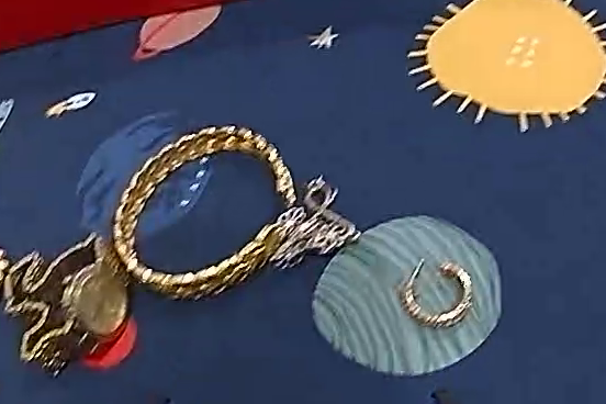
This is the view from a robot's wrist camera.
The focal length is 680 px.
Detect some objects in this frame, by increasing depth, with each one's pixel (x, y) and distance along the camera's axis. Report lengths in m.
- silver chain: [312, 225], 0.196 m
- gold ring: [208, 142], 0.224 m

